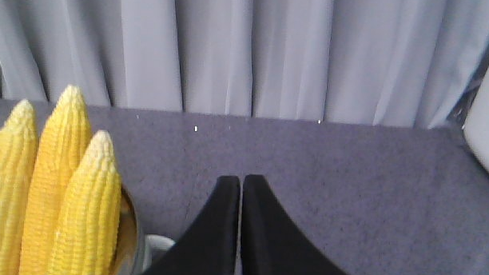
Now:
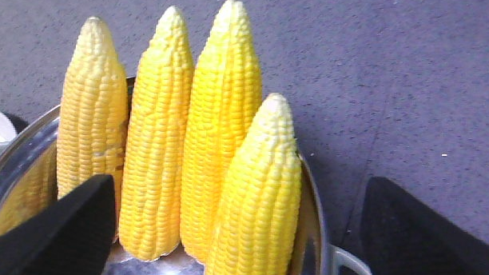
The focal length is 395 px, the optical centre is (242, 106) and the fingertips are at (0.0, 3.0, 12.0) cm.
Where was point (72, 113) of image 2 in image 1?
out of view
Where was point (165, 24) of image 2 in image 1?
[19, 109]
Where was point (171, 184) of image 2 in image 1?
[13, 230]
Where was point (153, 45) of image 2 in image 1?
[7, 123]
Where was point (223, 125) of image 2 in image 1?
[63, 163]
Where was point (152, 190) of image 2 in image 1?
out of view
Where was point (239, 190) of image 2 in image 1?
[75, 193]
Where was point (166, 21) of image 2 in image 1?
[20, 107]
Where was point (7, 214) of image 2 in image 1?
out of view
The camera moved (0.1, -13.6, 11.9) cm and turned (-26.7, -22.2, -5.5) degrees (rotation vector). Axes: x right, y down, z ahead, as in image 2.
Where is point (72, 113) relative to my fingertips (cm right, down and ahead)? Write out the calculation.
In image 1: out of view, so can't triangulate
Depth: about 25.5 cm
Right of the camera = (x - centre x) * depth / focal length = (72 - 242) * 25.5 / 395 = -11.0 cm
Down from the camera = (y - centre y) * depth / focal length = (113 - 106) * 25.5 / 395 = 0.5 cm
From the fingertips = (right, down, depth) - fingertips = (-11.0, 0.5, 25.5) - (0.0, 3.0, 12.0) = (-11.0, -2.5, 13.5) cm
Between the fingers? no
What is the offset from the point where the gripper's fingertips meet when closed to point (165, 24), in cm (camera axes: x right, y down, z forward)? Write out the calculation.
In image 1: (19, 109)
Lens distortion: small
With the camera's turn undone = (19, 109) rotated by (26.7, 22.2, 5.5) degrees = (189, -93)
Parallax in y = -93 - 24 = -117 px
Pixels from centre = -93 - 106 = -199 px
Depth = (focal length * move down - pixels from centre * move ahead) / parallax = (395 * (-13.6) - (-199) * 11.9) / (-117) = (-5372 - (-2368.1)) / (-117) = -3003.9 / (-117) = 25.7 cm
Right of the camera = (x - centre x) * depth / focal length = (165 - 242) * 25.7 / 395 = -5.0 cm
Down from the camera = (y - centre y) * depth / focal length = (24 - 106) * 25.7 / 395 = -5.3 cm
From the fingertips = (right, down, depth) - fingertips = (-5.0, -5.3, 25.7) - (0.0, 3.0, 12.0) = (-5.0, -8.3, 13.7) cm
Between the fingers? no
